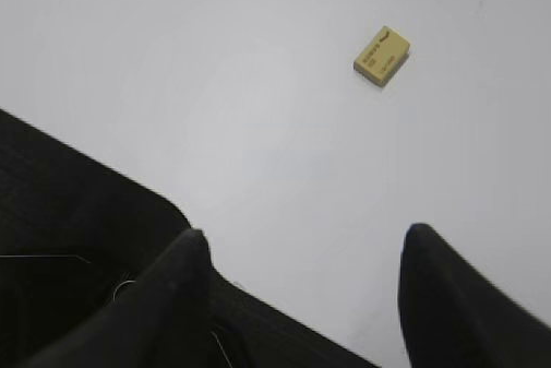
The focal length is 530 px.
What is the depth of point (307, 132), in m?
0.327
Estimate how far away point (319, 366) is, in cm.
93.1
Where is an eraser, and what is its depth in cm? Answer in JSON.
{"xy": [383, 57], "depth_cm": 33.0}
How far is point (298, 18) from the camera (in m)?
0.349
